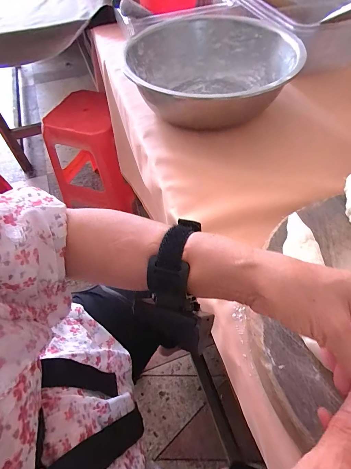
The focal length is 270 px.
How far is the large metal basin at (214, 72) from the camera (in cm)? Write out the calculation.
Endpoints: (122, 67), (303, 67)
Real span ~ 38.6 cm
Span in the image = 303 - 122 = 181 px
Depth = focal length * real span / span in the image = 270 * 38.6 / 181 = 57.6 cm
